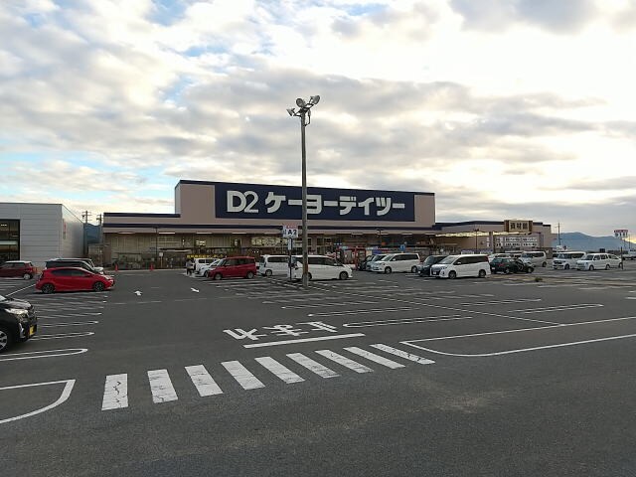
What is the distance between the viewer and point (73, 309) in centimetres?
1827

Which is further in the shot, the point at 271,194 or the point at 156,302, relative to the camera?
the point at 271,194

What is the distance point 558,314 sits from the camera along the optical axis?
1512cm

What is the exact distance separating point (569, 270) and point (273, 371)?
142 ft

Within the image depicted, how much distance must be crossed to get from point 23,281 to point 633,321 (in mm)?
38835

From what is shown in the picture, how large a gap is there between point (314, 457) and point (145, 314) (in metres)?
13.2

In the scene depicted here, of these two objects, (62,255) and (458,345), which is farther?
(62,255)

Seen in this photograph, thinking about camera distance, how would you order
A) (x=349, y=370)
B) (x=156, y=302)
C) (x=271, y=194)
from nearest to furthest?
1. (x=349, y=370)
2. (x=156, y=302)
3. (x=271, y=194)

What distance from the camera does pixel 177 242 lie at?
6519cm

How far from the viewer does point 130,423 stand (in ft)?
18.5

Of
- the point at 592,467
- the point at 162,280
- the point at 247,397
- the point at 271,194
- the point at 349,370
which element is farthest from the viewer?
the point at 271,194

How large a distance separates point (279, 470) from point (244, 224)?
6257 centimetres

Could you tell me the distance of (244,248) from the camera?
6812 cm

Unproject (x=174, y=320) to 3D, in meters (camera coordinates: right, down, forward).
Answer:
(-4.44, 2.53, 14.79)

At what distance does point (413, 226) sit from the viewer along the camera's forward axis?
77375 millimetres

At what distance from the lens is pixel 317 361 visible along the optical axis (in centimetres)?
895

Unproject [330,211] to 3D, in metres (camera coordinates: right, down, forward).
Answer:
(1.86, -4.09, 71.69)

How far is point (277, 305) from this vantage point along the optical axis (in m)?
18.9

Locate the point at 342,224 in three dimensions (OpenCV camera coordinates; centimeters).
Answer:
(366, -217, 7194)

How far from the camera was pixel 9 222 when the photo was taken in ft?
164

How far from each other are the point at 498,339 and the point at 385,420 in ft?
20.7

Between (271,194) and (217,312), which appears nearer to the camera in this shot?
(217,312)

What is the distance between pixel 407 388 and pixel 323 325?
21.4 ft
